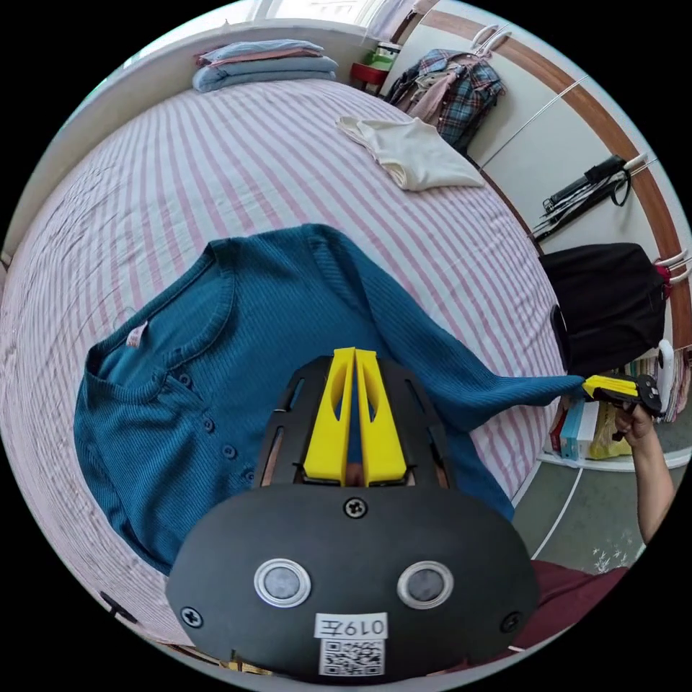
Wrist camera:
Prompt: How much distance separates the camera from the surface at column 376, row 228? Report lengths in centimeters. Number only.
Response: 34.9

Prompt: How much distance separates the camera from the surface at column 179, row 277? Report lengths in centimeters. Number only.
Response: 24.1

Prompt: How much distance separates the camera from the surface at column 440, row 181? Report lengths in centimeters. Number only.
Response: 40.4

Prompt: How much distance separates the camera from the surface at column 215, row 262? Report lengths in centimeters. Number only.
Response: 26.2

Prompt: How much distance separates the camera from the surface at column 522, row 299? Report lengths in centimeters. Number only.
Response: 43.1

Prompt: How much distance separates the camera from the surface at column 278, row 230? Report lengths in centimeters. Number only.
Response: 28.5

Prompt: How far is the surface at column 225, row 352 from where the picture was taken? Report lengths in centimeters. Number only.
Response: 25.1

Prompt: Please give distance of the surface at column 225, row 352 from the surface at column 440, row 181. Report lengths in centimeters. Number only.
Response: 64.5

